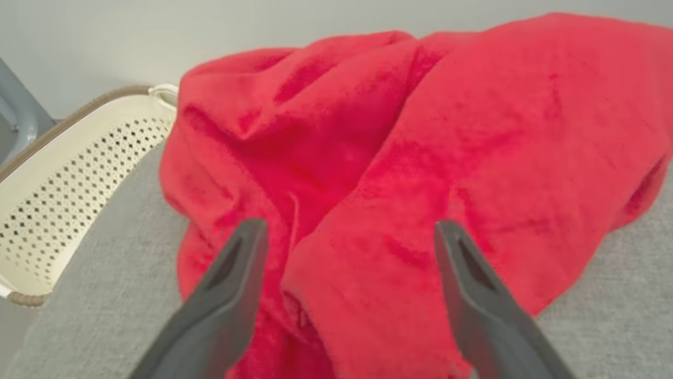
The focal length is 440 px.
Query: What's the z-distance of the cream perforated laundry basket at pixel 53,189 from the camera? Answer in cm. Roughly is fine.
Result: I'd estimate 63 centimeters.
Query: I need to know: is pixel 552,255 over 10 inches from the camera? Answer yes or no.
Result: no
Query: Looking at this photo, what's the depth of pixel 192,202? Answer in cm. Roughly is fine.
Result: Depth: 17 centimeters.
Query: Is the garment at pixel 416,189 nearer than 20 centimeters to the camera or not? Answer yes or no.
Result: yes
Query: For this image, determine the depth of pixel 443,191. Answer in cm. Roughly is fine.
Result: Looks like 15 centimeters.
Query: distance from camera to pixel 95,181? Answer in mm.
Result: The depth is 657 millimeters.
